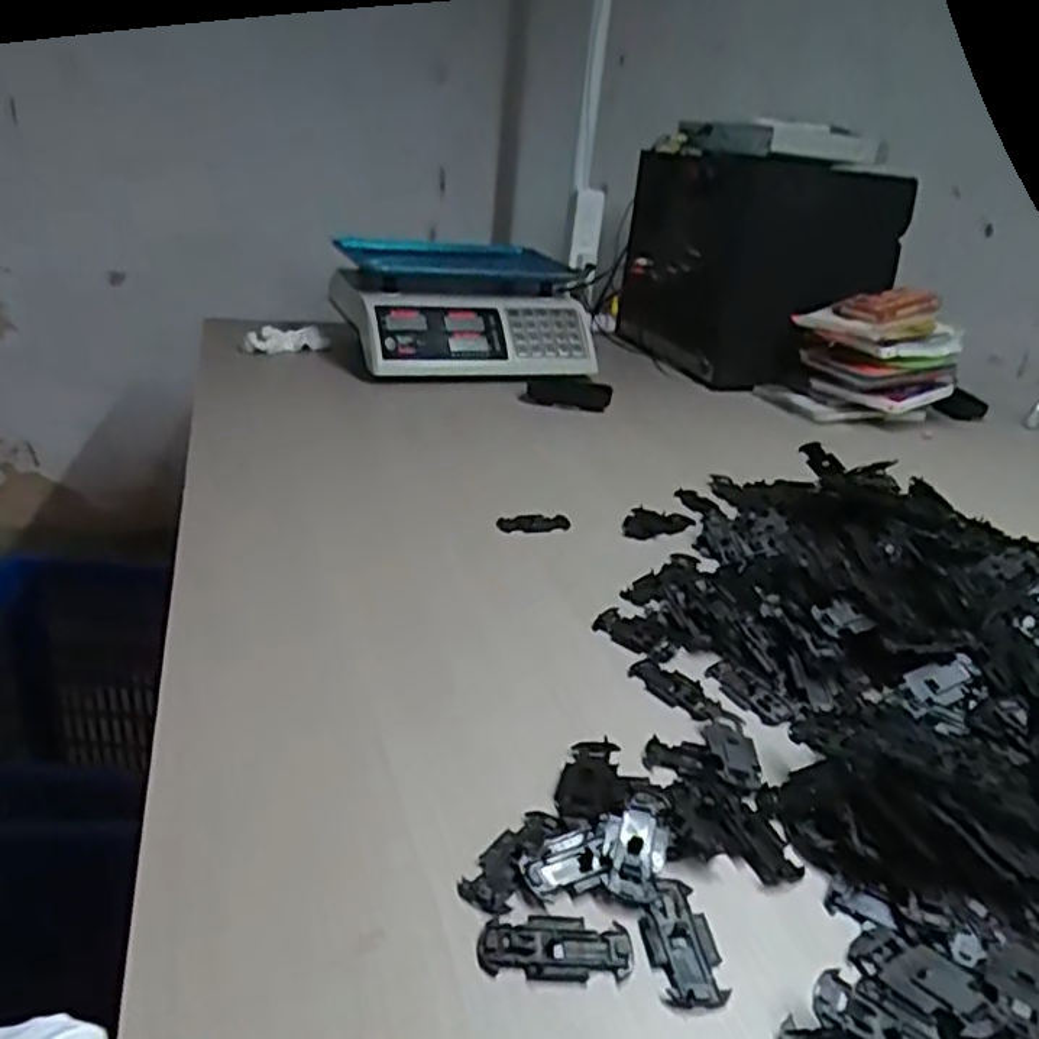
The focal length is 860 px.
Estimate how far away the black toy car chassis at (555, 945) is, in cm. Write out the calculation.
Opposite edges: (476, 945), (633, 953)
Real size ~ 6.8 cm
Apparent size = sqrt((633 - 476)**2 + (953 - 945)**2) = 157 px
Depth = focal length * real size / apparent size = 860 * 6.8 / 157 = 37.2 cm
